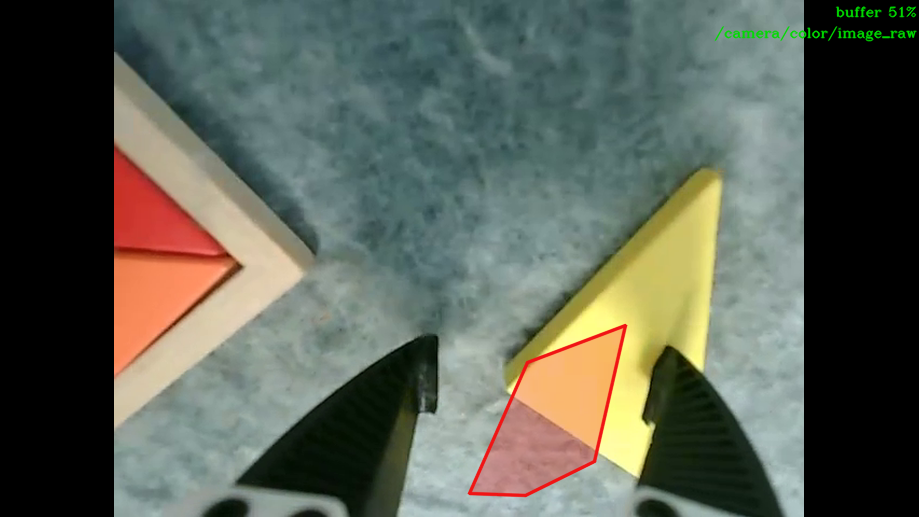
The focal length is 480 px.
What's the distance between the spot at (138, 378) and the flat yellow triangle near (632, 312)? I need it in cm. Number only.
12.0
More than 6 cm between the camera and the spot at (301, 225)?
Yep.
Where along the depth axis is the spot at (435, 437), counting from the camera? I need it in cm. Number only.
13.7
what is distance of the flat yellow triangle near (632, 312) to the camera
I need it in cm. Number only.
11.4
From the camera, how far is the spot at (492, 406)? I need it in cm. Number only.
13.3
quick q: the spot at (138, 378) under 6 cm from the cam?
Nope.
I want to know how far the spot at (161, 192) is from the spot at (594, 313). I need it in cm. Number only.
9.7
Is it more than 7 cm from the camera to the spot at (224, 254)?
Yep.
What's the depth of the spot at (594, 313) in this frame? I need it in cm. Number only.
11.4
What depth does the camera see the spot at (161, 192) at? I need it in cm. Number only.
9.9
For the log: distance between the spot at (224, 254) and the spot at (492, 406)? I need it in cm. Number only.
7.7
